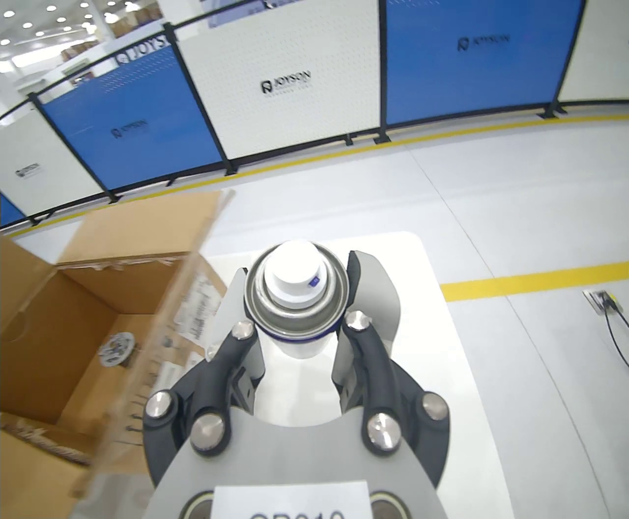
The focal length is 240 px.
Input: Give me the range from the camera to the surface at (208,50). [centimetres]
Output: around 169.7 cm
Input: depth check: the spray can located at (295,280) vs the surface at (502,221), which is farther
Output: the surface at (502,221)
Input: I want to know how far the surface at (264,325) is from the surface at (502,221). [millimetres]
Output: around 1548 mm
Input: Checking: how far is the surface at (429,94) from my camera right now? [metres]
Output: around 1.860 m
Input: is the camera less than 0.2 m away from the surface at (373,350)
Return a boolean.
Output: true
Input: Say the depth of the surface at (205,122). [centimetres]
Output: around 203.7 cm
